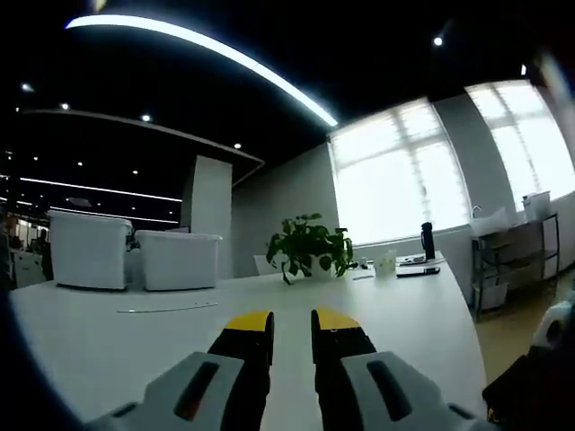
Question: 800 centimeters: is the spot at (243, 243) farther than that from the camera? Return a boolean.
Answer: false

Question: Please compare the spot at (281, 225) and the spot at (276, 273) and say which is nearer to the camera.
Answer: the spot at (276, 273)

Question: Nearer to camera: the spot at (273, 366), or the spot at (300, 204)?
Answer: the spot at (273, 366)

Question: What's the depth to the spot at (301, 233)? Answer in cm.
Answer: approx. 90 centimeters

Question: Tell me the distance from the viewpoint to the spot at (203, 197). Answer in cm.
Answer: approx. 280 centimeters

Question: Kindly provide the distance between the spot at (301, 233) and the spot at (243, 243). Answer in cm.
Answer: approx. 325 centimeters

Question: What distance separates the spot at (281, 225) from the spot at (276, 273)? Answer in cm.
Answer: approx. 191 centimeters

Question: what is distance between the spot at (300, 204) and the spot at (273, 366)
Answer in cm.
Answer: approx. 288 centimeters

